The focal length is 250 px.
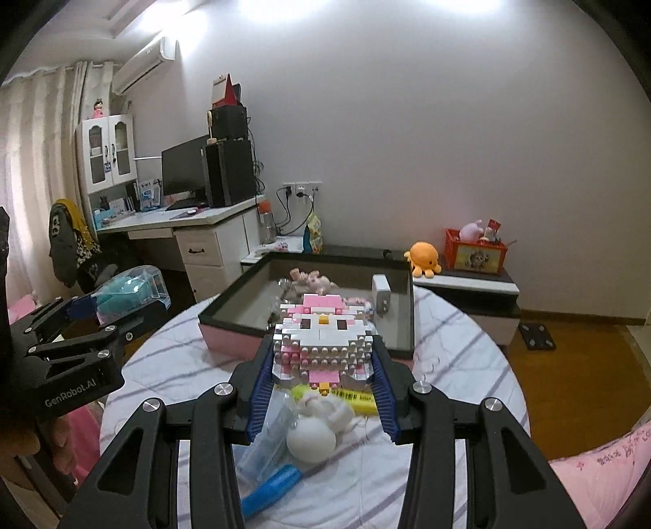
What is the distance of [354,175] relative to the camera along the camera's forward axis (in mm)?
1307

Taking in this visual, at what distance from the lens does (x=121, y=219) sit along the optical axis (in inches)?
62.76

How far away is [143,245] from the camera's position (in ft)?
6.151

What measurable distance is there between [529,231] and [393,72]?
120.0cm

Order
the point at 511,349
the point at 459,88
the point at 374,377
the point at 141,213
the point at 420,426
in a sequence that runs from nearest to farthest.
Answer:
the point at 420,426
the point at 374,377
the point at 459,88
the point at 511,349
the point at 141,213

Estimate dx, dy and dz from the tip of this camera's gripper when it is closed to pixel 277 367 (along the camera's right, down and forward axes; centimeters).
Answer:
(-1.9, 0.1, -2.8)

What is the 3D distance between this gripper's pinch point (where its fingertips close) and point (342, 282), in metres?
0.345

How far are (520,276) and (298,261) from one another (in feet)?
4.944

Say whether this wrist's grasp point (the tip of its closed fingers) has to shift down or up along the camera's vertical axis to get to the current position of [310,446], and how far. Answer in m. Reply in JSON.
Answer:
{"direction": "down", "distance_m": 0.105}

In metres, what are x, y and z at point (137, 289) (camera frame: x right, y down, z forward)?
(-0.120, 0.007, 0.133)

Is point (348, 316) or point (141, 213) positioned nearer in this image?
point (348, 316)

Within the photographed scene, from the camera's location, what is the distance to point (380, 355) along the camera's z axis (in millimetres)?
96

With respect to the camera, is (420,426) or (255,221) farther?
(255,221)

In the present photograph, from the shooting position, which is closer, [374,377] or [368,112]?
[374,377]

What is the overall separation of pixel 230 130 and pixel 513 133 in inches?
61.68

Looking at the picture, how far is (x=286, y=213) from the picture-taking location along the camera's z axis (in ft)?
4.972

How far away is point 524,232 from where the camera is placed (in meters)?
1.114

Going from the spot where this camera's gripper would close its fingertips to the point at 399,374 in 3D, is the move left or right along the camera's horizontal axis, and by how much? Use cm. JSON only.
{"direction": "right", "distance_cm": 2.8}

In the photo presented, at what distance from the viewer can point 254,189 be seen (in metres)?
1.428

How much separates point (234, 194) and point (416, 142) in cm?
102.1

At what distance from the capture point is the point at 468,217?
1.210 metres

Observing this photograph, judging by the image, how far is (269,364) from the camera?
98 millimetres

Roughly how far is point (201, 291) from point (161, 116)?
61.02 inches

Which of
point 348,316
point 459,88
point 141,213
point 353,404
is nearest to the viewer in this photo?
point 348,316

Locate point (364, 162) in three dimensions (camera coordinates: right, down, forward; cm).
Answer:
(24.2, -63.9, 125.4)

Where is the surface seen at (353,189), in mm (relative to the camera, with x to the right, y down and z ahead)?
(185, -507, 1343)

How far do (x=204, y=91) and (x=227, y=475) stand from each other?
200.7 centimetres
